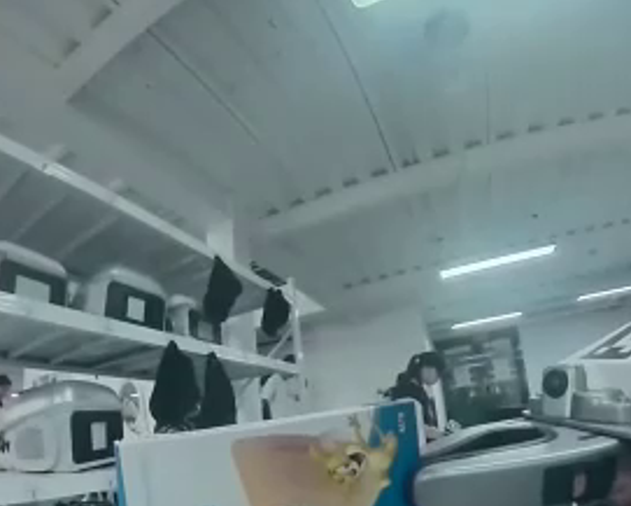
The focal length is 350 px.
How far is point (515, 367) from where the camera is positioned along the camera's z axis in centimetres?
554.6

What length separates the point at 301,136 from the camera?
236.4 centimetres

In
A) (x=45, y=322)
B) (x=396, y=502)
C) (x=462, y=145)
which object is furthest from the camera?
(x=462, y=145)

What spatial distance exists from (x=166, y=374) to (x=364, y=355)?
452.0 centimetres

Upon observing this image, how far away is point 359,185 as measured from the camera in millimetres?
2867

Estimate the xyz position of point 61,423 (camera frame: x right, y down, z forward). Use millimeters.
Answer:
(-650, 397, 681)

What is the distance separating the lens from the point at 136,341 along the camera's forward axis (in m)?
0.954

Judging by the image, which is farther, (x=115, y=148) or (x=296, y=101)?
(x=296, y=101)

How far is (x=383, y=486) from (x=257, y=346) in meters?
2.444

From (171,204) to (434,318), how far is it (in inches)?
172.66

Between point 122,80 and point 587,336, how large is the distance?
23.341 ft

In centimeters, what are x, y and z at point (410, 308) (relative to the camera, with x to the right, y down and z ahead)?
(146.1, 80.5, 529.8)

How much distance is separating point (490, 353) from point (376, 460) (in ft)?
21.380

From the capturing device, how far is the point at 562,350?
17.754 feet

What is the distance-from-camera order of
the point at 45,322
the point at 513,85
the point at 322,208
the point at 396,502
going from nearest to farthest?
1. the point at 396,502
2. the point at 45,322
3. the point at 513,85
4. the point at 322,208

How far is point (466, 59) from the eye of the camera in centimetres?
193.6

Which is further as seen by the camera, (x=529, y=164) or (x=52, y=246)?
(x=529, y=164)

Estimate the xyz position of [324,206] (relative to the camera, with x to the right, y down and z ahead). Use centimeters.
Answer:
(7.6, -37.7, 293.9)

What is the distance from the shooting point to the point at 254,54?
5.885 feet

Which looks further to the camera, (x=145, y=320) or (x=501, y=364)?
(x=501, y=364)

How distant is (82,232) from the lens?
44.70 inches

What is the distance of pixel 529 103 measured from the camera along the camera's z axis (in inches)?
87.71

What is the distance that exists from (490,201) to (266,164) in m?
2.034
